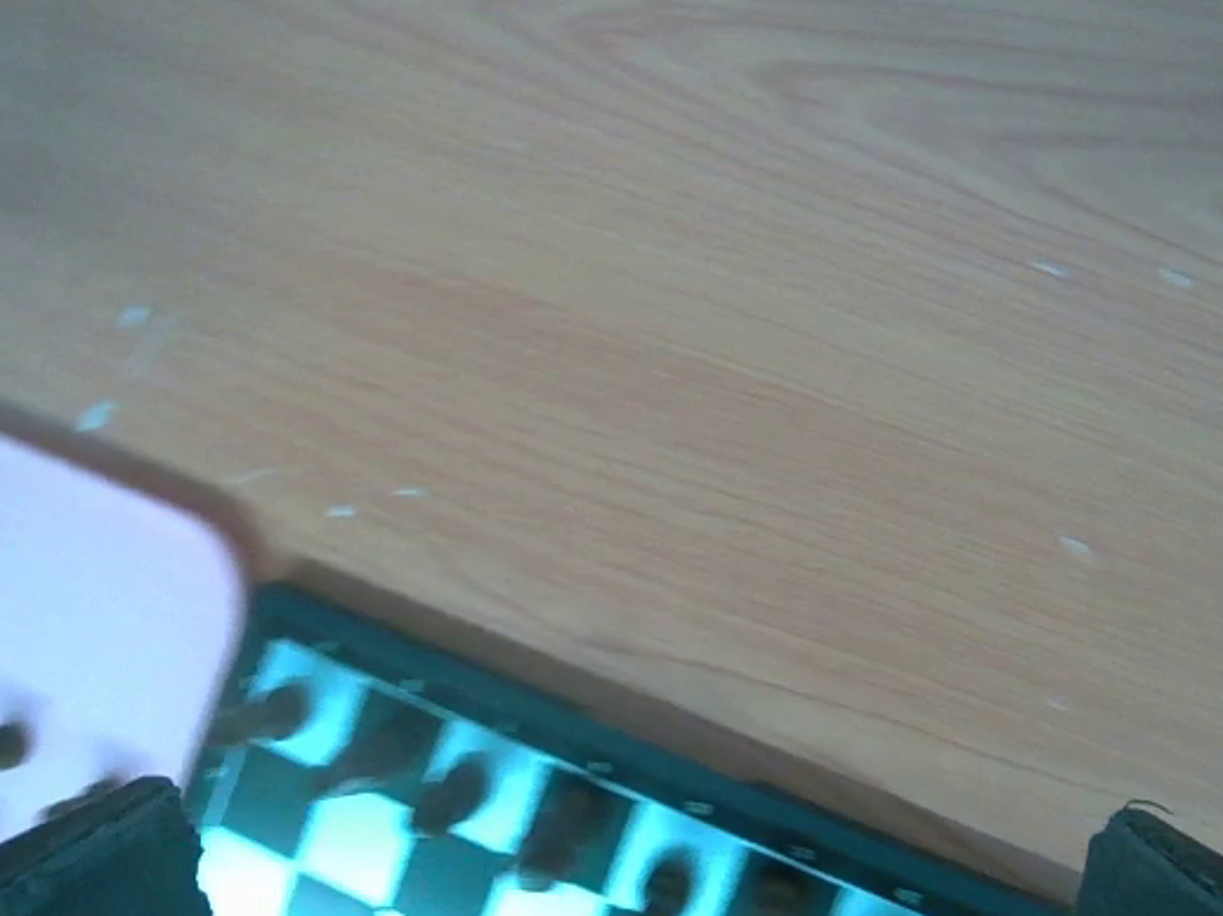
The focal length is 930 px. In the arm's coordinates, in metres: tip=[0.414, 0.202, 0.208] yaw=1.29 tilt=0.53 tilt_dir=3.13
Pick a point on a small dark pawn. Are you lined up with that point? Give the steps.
Small dark pawn: pixel (3, 747)
Where the gripper would land: (746, 668)
Gap right in the image: about -0.253 m
Gap up in the image: about -0.032 m
Image right, in the arm's axes = (cos(yaw), sin(yaw)) = (cos(1.29), sin(1.29)) = (0.277, 0.961)
Image up, in the arm's axes = (-sin(yaw), cos(yaw)) = (-0.961, 0.277)
Move = gap right * image right + gap up * image up = -0.253 * (0.277, 0.961) + (-0.032) * (-0.961, 0.277) = (-0.039, -0.252) m
Target = tip + move = (0.414, 0.202) + (-0.039, -0.252) = (0.375, -0.050) m
Distance to move = sqrt((-0.039)^2 + (-0.252)^2) = 0.255 m
Lined up (within 0.02 m)? 0.255 >= 0.02, so no
